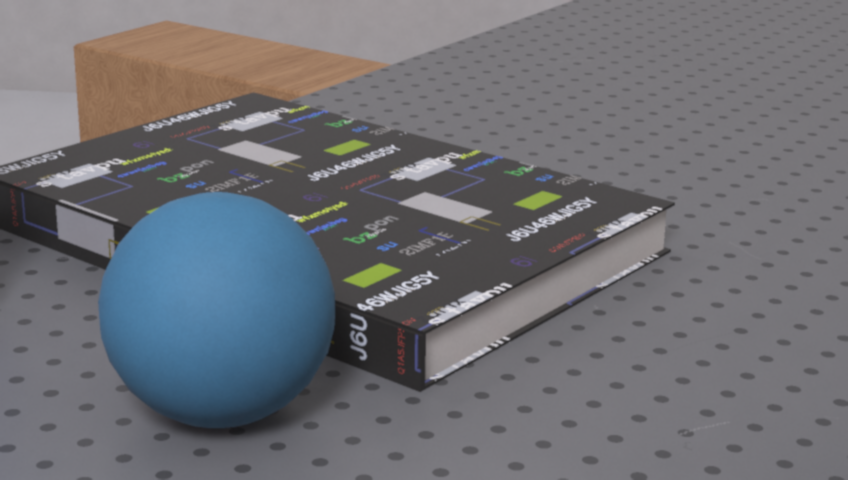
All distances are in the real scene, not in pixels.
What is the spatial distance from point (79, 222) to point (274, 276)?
0.14m

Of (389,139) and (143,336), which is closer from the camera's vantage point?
(143,336)

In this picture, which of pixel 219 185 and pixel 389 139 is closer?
pixel 219 185

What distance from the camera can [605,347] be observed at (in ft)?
1.35

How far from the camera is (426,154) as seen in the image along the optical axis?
0.51 metres

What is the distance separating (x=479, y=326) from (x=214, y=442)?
0.08 meters

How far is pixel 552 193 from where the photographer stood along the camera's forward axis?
1.569 ft

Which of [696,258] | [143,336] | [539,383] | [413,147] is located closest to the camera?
[143,336]

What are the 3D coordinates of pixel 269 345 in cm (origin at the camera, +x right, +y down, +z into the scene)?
(-3.5, 2.4, 33.9)

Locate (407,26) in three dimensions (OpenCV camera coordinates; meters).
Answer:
(-0.033, -0.428, 2.998)

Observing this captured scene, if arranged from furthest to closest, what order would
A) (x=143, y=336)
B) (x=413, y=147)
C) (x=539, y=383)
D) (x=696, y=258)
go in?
(x=413, y=147)
(x=696, y=258)
(x=539, y=383)
(x=143, y=336)

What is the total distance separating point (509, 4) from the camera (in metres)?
2.96

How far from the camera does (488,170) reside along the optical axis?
498 millimetres

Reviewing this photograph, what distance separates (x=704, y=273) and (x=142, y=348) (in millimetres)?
195

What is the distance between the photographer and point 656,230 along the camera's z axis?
1.547 feet

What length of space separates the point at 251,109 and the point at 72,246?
0.12 m

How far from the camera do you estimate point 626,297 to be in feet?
1.46

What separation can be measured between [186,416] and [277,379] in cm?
2.4

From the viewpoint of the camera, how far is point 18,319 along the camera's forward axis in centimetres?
42.3

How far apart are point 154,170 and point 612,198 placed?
0.491 ft

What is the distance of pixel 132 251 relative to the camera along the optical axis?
0.34m

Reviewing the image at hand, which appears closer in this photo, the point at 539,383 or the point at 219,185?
the point at 539,383

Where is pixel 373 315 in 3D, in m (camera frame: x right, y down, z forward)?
(-0.013, 0.020, 0.390)
